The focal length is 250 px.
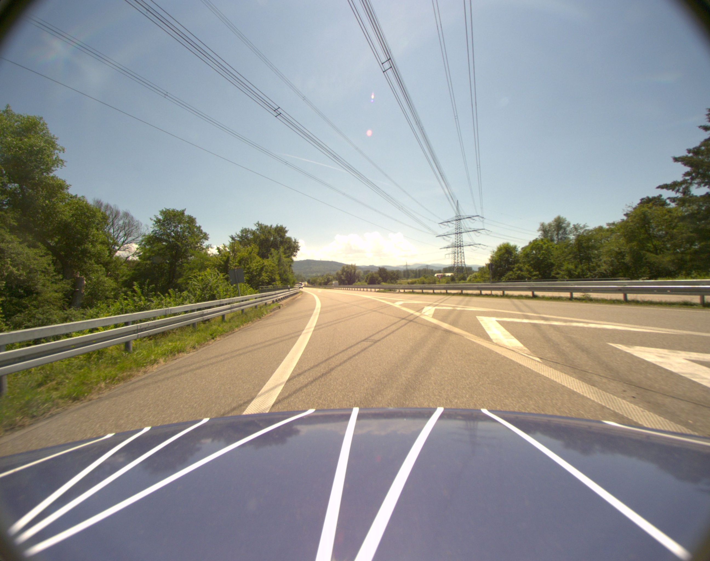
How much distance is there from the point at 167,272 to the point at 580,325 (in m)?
53.7

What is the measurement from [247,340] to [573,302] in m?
14.1

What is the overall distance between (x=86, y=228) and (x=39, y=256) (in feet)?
24.7

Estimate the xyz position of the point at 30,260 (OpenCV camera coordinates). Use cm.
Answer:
(-3333, -233, 2552)

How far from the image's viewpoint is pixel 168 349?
19.8 feet

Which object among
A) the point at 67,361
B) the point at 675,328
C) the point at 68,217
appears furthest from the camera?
the point at 68,217

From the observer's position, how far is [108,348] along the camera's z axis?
4.73 m

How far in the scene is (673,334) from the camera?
223 inches

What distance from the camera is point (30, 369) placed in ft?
11.9

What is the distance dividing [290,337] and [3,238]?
117ft

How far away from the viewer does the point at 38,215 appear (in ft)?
97.6

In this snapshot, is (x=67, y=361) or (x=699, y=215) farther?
(x=699, y=215)

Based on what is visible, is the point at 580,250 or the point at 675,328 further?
the point at 580,250

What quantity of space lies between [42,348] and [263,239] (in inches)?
1939

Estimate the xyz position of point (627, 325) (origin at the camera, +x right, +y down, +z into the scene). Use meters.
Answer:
(7.34, 1.13, 6.76)

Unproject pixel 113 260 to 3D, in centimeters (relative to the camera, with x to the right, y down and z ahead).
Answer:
(-3840, -361, 3939)

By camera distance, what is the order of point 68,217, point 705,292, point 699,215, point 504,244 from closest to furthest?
1. point 705,292
2. point 699,215
3. point 68,217
4. point 504,244

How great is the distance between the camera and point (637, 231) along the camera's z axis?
3365cm

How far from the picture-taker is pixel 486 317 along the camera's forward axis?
9.11m

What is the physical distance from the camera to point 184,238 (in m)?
45.6

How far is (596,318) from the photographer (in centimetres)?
796

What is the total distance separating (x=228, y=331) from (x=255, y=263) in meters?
29.0

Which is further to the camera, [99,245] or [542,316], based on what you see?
[99,245]
